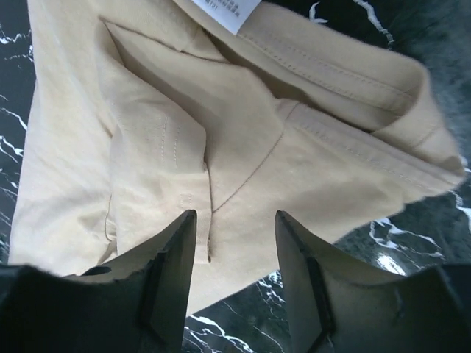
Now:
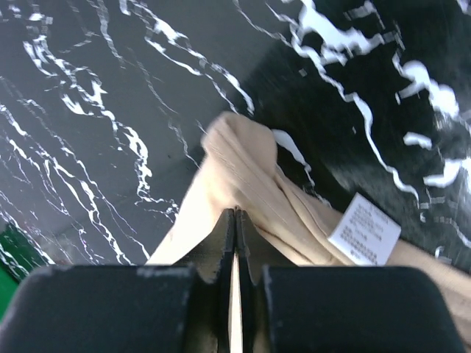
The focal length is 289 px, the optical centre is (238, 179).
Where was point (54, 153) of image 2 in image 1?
out of view
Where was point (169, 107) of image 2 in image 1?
out of view
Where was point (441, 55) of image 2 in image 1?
out of view
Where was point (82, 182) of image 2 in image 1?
out of view
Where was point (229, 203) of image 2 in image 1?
out of view
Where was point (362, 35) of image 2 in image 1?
out of view
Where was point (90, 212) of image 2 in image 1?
out of view
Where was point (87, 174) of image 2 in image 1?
out of view
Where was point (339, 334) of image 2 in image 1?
on the gripper
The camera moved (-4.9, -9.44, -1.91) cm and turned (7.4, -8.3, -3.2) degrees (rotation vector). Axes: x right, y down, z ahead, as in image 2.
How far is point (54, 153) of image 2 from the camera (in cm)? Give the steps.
In image 1: out of view, so can't triangulate
Depth by eye ≈ 29.5 cm
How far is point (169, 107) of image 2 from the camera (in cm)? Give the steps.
In image 1: out of view, so can't triangulate
Depth by eye ≈ 19.6 cm
